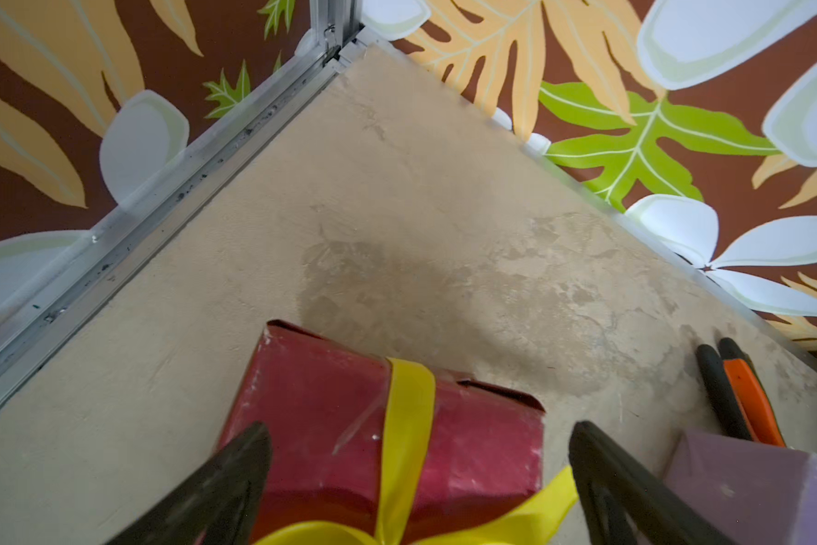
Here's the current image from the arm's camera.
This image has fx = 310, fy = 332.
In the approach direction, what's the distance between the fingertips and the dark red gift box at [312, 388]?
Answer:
around 1.0 inches
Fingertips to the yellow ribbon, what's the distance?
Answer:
around 2.8 inches
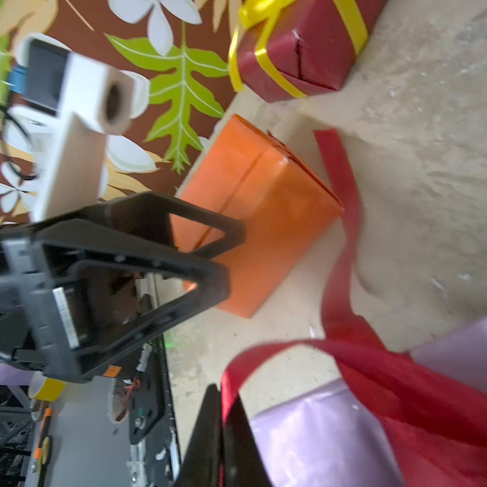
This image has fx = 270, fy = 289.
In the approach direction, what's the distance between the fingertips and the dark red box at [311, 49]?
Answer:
around 9.5 inches
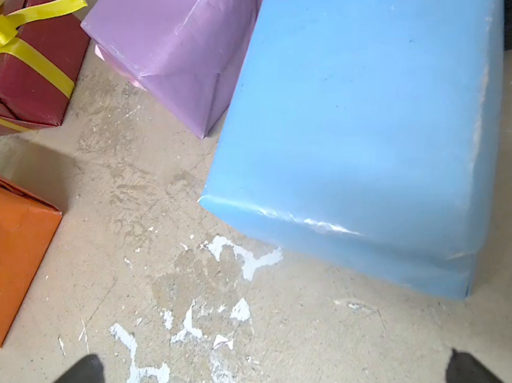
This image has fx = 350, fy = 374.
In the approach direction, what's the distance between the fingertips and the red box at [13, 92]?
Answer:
around 11.7 inches
